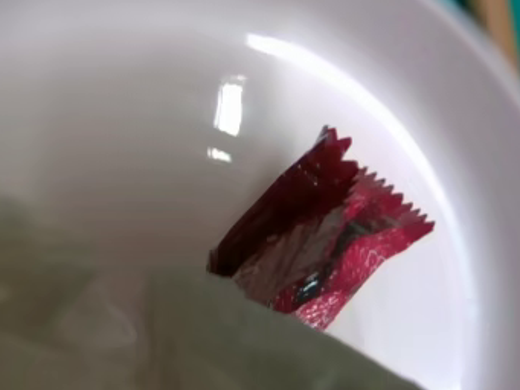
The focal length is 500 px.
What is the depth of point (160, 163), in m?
0.106
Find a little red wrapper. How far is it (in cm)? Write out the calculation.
Position in the image: (331, 220)
Edge pixels: (261, 302), (378, 178)
Size in pixels = sqrt((378 - 261)^2 + (302 - 178)^2) = 170 px
True size ≈ 3.5 cm
Distance = focal length * true size / size in pixels = 500 * 3.5 / 170 = 10.3 cm
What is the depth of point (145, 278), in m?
0.109
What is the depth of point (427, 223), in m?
0.103
